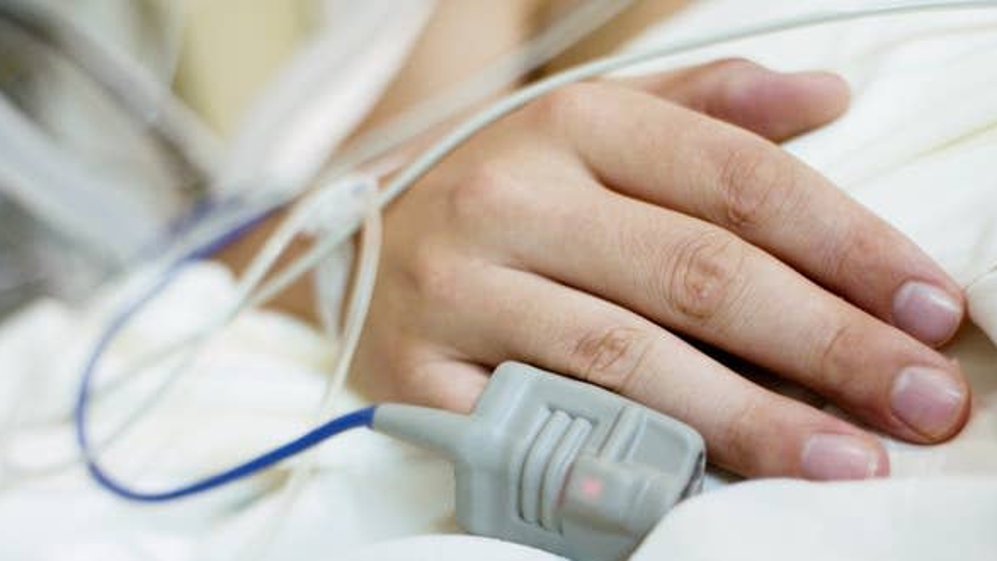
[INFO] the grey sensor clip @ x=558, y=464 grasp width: 3.0 cm
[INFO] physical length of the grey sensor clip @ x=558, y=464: 6.0 cm
